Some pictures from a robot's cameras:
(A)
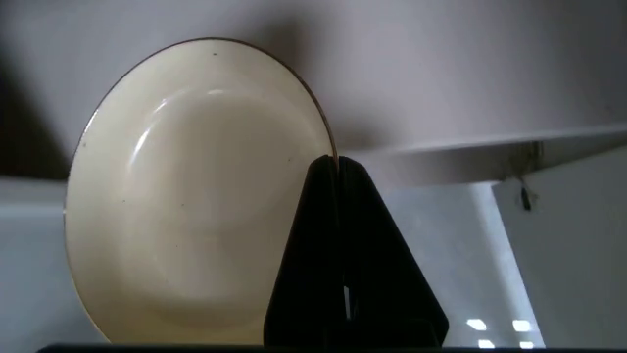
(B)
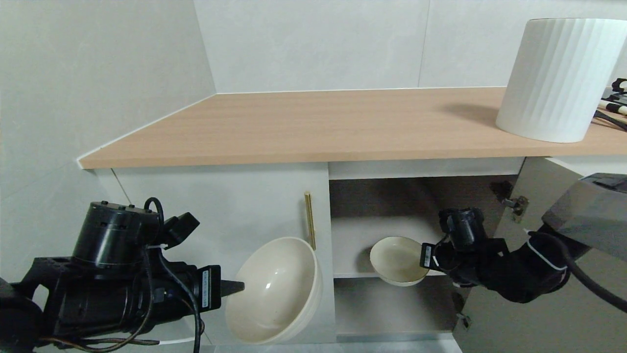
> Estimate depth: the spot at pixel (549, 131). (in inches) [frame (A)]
By my estimate, the spot at pixel (549, 131) is 6.8 inches from the camera.
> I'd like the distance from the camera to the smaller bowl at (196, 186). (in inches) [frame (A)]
The estimated depth of the smaller bowl at (196, 186) from the camera is 7.0 inches.
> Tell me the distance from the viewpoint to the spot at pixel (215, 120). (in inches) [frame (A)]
The spot at pixel (215, 120) has a depth from the camera of 6.9 inches.
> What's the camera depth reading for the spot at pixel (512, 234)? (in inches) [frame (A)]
The estimated depth of the spot at pixel (512, 234) from the camera is 17.3 inches.
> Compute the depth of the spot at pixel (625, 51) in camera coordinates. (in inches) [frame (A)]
In camera coordinates, the spot at pixel (625, 51) has a depth of 6.4 inches.
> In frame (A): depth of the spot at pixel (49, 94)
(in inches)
Measured from the camera, the spot at pixel (49, 94) is 11.1 inches away.
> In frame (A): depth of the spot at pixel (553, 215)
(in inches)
Along the camera's viewing axis, the spot at pixel (553, 215) is 12.4 inches out.
